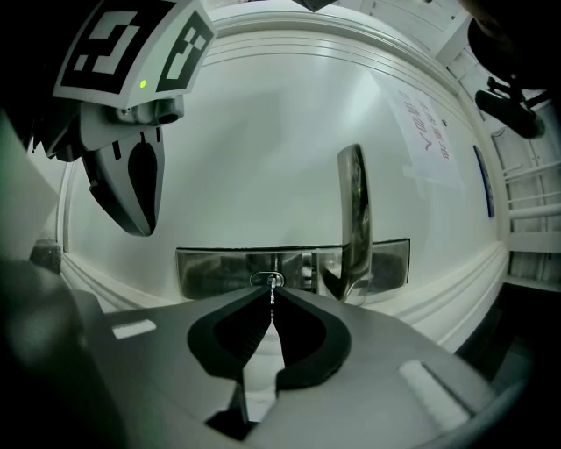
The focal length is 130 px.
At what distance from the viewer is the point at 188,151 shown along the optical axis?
161 mm

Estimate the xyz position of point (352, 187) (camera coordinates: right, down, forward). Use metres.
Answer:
(0.056, -0.027, 0.092)

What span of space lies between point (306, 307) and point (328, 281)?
0.230 ft

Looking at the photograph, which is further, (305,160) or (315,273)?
(305,160)

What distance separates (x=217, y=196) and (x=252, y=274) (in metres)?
0.11

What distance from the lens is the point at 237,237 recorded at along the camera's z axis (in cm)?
15.8

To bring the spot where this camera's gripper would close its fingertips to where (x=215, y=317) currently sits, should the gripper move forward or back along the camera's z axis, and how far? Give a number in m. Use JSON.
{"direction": "back", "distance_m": 0.047}

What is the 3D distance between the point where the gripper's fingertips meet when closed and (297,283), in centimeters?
4.6

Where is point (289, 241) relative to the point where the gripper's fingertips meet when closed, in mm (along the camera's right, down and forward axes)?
(19, -30, 51)

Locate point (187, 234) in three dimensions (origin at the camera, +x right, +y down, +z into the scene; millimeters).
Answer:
(-124, 17, 157)

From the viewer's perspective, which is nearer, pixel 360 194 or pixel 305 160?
pixel 360 194

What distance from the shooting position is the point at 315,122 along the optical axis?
0.16 metres

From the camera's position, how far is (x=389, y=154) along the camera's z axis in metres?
0.16

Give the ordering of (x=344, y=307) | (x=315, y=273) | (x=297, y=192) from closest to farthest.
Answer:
(x=344, y=307) < (x=315, y=273) < (x=297, y=192)

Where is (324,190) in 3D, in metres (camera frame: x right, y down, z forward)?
(0.057, -0.040, 0.160)

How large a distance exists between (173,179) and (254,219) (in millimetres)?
139

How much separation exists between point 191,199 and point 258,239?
0.352 ft

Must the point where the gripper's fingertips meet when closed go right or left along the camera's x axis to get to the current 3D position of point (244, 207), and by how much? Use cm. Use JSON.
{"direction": "left", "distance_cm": 3.5}

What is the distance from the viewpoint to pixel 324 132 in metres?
0.16

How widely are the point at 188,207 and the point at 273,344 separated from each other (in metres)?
0.20

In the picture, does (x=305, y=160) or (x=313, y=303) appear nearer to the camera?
(x=313, y=303)

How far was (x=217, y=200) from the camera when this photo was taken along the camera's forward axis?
160 mm

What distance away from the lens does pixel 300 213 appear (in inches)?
6.27

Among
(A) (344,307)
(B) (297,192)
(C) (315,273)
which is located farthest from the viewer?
(B) (297,192)

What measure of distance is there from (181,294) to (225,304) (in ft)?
0.45

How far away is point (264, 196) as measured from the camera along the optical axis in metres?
0.16

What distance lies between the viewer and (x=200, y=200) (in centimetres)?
16.0
